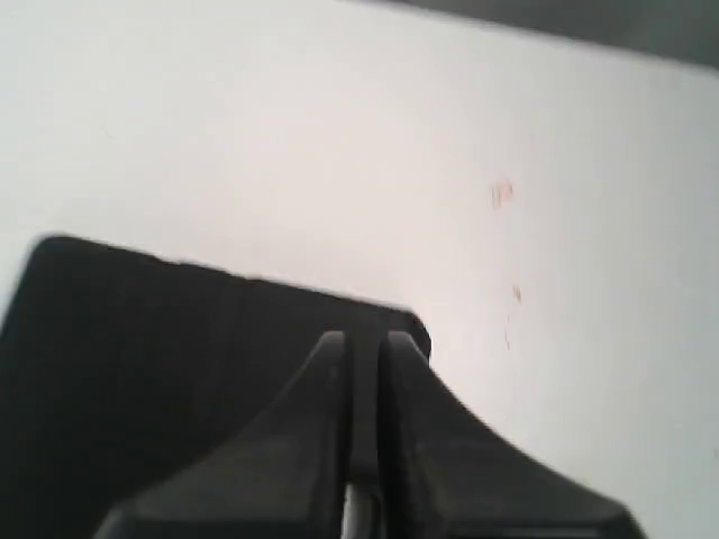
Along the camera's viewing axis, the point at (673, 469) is 34 cm out.
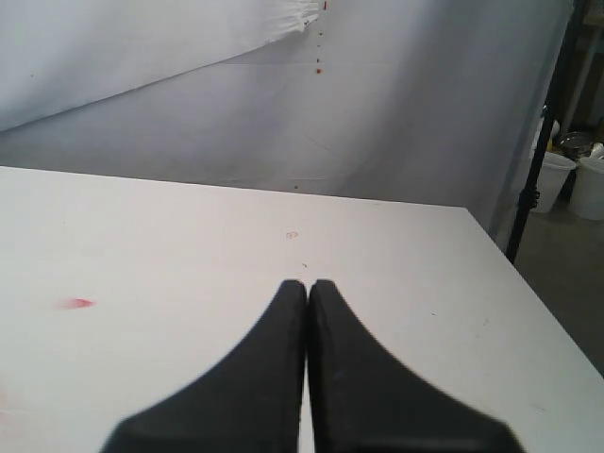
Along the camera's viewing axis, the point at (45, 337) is 39 cm out.
